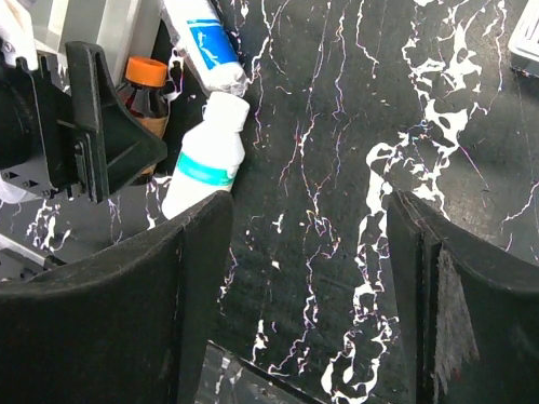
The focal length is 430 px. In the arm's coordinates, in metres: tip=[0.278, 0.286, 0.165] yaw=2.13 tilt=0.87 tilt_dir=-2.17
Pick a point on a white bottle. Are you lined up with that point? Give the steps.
White bottle: at (213, 152)
Spot straight below the gripper: (411, 156)
Gap right in the picture ≈ -0.130 m
Gap up in the picture ≈ 0.000 m
Picture right, in the arm's axes = (cos(yaw), sin(yaw)) = (cos(2.13), sin(2.13)) = (-0.531, 0.848)
Picture up, in the arm's axes = (-sin(yaw), cos(yaw)) = (-0.848, -0.531)
Move = gap right × picture right + gap up × picture up = -0.130 × (-0.531, 0.848) + 0.000 × (-0.848, -0.531) = (0.069, -0.110) m
Target = tip + move = (0.278, 0.286) + (0.069, -0.110) = (0.347, 0.176) m
Length of the move = √(0.069² + (-0.110)²) = 0.130 m
Lined up (within 0.02 m)? 0.130 ≥ 0.02, so no
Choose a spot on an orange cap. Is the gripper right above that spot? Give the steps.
Orange cap: at (148, 71)
Spot straight below the gripper: (411, 156)
Gap right in the picture ≈ -0.185 m
Gap up in the picture ≈ 0.058 m
Picture right, in the arm's axes = (cos(yaw), sin(yaw)) = (cos(2.13), sin(2.13)) = (-0.531, 0.848)
Picture up, in the arm's axes = (-sin(yaw), cos(yaw)) = (-0.848, -0.531)
Move = gap right × picture right + gap up × picture up = -0.185 × (-0.531, 0.848) + 0.058 × (-0.848, -0.531) = (0.049, -0.188) m
Target = tip + move = (0.278, 0.286) + (0.049, -0.188) = (0.327, 0.098) m
Length of the move = √(0.049² + (-0.188)²) = 0.194 m
Lined up (within 0.02 m)? 0.194 ≥ 0.02, so no
